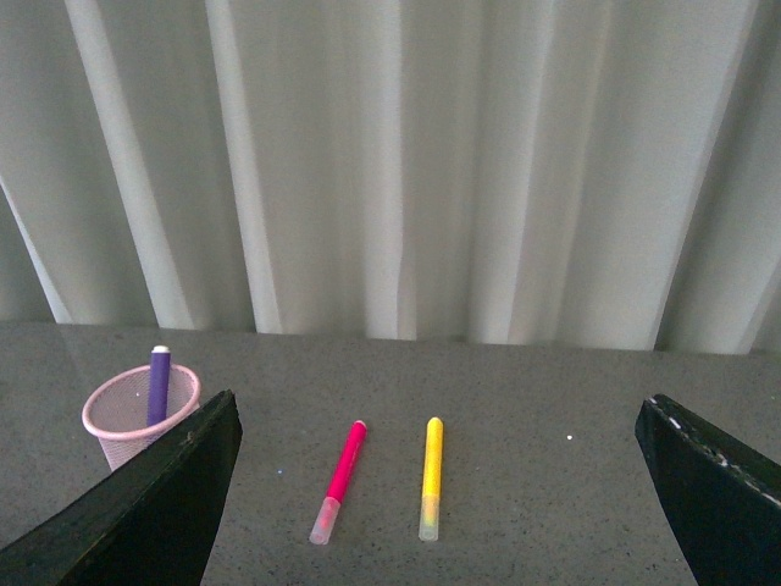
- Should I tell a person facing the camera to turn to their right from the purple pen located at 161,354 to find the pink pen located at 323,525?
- no
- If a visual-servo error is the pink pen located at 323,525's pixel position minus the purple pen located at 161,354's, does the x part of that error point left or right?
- right
